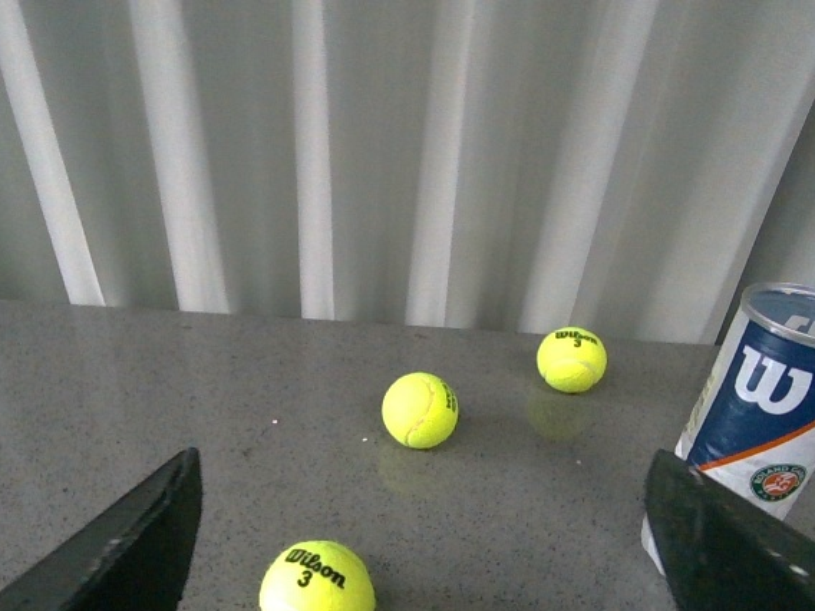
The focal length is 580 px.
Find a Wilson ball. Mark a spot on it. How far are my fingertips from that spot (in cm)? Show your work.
Where the fingertips would meet: pixel (416, 473), depth ≈ 10.2 cm
Wilson ball: pixel (317, 600), depth ≈ 31.3 cm
Forward = object depth - fingertip depth = 31.3 - 10.2 = 21.1 cm
Right of the fingertips ≈ -3.6 cm
Down from the fingertips ≈ 11.4 cm
Straight-line distance = sqrt(forward^2 + right^2 + down^2) = sqrt(21.1^2 + (-3.6)^2 + 11.4^2) = 24.3 cm
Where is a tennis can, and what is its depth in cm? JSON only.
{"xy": [762, 416], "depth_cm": 31.4}
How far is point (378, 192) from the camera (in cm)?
63.6
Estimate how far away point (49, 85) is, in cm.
56.4
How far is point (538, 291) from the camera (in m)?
0.681
